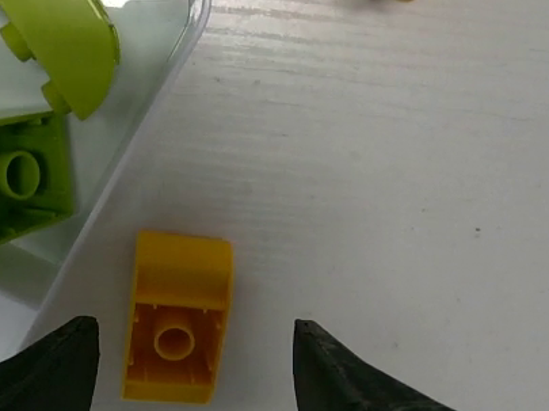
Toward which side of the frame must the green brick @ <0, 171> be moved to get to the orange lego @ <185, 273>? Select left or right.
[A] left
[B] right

B

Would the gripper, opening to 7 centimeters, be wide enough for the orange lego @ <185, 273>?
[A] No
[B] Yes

B

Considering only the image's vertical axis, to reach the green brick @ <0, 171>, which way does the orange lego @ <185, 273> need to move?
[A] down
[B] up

B

